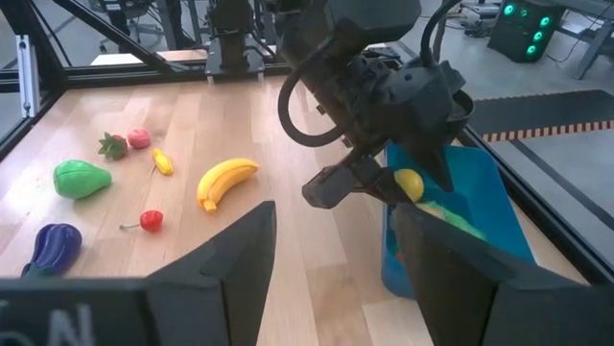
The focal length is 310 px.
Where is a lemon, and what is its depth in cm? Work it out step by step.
Location: (408, 178)
Edge pixels: (400, 169), (421, 195)
Span in the image = √((421 - 400)² + (195 - 169)²) = 33 px
Real span ≈ 4.1 cm
Distance from the camera = focal length × real span / span in the image = 310 × 4.1 / 33 = 38.5 cm
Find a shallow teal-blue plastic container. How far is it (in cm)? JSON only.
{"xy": [478, 201], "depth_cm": 38.5}
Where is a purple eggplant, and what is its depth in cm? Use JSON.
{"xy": [59, 236], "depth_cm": 32.4}
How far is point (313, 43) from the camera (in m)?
0.240
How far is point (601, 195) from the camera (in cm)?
163.7
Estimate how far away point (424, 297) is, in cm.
8.5
